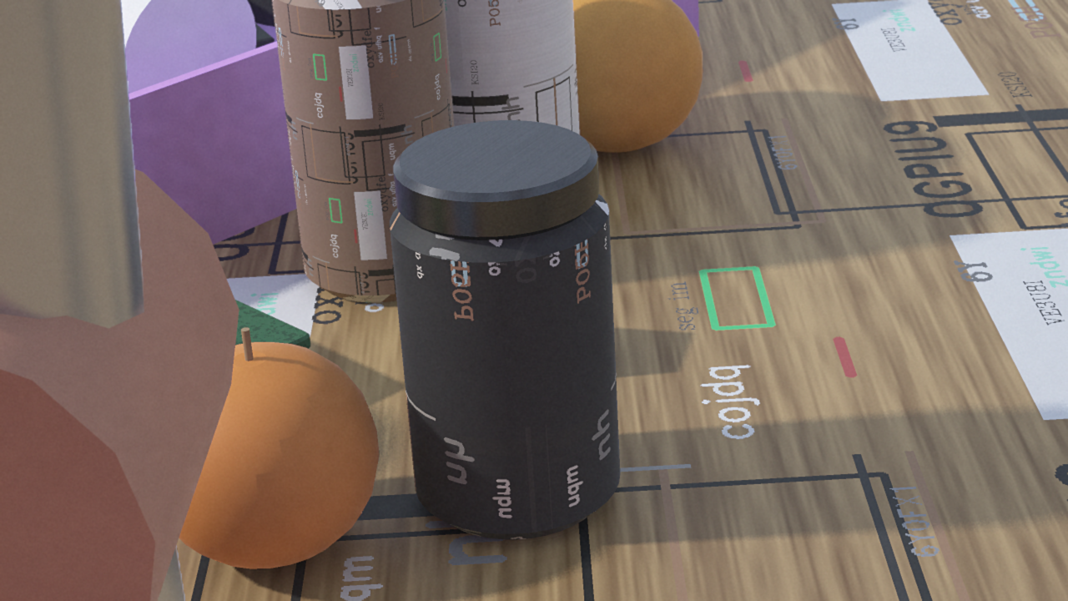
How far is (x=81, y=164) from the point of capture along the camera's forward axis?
0.398 m

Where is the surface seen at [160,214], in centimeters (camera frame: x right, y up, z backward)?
(-8.9, 2.0, -47.0)

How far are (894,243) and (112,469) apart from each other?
475 mm

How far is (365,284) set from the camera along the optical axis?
0.771 metres

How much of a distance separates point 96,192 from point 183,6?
1.600 feet

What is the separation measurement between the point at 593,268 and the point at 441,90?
0.188 metres

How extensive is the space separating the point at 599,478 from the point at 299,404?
0.100 meters

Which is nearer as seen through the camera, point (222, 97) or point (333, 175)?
point (333, 175)

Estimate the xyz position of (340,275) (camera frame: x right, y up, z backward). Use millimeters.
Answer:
(-76, 10, -773)

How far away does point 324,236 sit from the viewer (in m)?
0.769

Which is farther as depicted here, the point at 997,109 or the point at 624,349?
the point at 997,109

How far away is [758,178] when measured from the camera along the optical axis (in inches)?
34.32

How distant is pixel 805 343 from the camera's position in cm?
72.9

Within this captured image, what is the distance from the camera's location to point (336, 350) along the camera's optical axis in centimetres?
74.6

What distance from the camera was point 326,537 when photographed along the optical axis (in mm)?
598

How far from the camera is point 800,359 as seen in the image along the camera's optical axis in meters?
0.719

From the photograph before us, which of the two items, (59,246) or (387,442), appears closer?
(59,246)
